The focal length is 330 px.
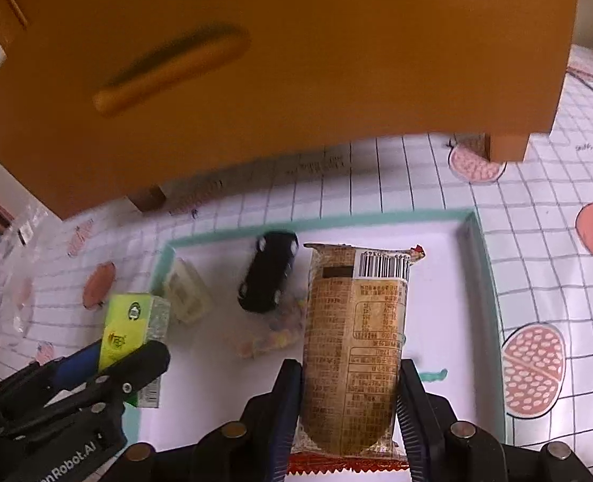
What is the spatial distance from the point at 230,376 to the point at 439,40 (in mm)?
268

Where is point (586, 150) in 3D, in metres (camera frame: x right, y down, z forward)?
(0.322, -0.119, 0.256)

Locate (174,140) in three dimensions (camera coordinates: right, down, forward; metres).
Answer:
(-0.073, -0.061, 0.181)

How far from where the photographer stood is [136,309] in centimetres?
16.6

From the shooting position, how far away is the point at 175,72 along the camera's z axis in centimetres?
14.1

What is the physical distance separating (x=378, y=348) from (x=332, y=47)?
126mm

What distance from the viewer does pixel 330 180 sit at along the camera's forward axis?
336 millimetres

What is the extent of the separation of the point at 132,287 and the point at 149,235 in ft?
0.23

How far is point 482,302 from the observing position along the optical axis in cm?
20.9

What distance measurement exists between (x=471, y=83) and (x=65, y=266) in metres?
0.58

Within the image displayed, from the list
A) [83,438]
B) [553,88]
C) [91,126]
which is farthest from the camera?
[91,126]

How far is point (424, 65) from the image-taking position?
0.13m

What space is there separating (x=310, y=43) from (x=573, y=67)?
53.3 cm

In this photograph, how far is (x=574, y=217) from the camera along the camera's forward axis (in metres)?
0.22

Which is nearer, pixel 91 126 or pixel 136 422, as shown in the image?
pixel 91 126

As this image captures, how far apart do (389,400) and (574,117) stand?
17.00 inches

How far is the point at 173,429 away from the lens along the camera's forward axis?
0.793ft

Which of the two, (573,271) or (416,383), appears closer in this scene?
(416,383)

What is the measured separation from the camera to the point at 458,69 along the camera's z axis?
12.3 cm

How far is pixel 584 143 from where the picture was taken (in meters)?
0.26

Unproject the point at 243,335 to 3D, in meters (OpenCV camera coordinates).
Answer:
(-0.046, 0.078, 0.268)

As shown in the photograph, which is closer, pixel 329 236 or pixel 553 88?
pixel 553 88

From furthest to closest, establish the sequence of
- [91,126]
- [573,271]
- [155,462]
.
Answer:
[573,271]
[91,126]
[155,462]
